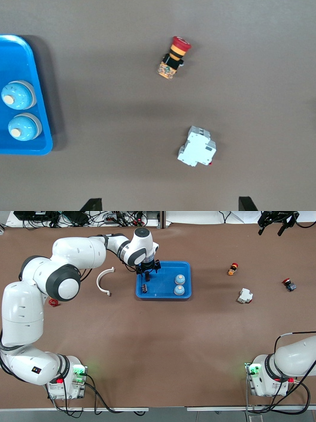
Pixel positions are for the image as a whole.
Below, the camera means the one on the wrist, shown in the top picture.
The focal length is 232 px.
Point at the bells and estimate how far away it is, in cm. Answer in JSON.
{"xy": [18, 94], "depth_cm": 47.5}
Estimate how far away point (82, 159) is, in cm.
56.5
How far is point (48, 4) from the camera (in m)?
0.44
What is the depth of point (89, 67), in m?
0.48
